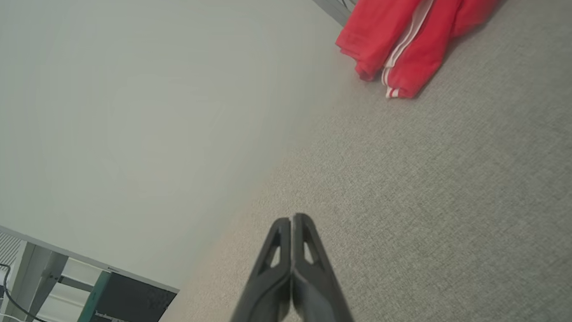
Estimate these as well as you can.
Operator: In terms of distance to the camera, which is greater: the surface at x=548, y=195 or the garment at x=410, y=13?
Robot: The garment at x=410, y=13.
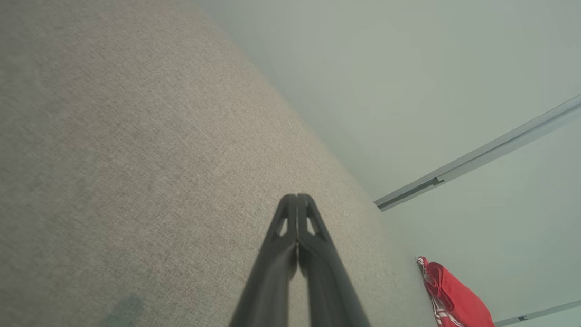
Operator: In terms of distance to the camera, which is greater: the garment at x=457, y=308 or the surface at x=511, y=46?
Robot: The surface at x=511, y=46.
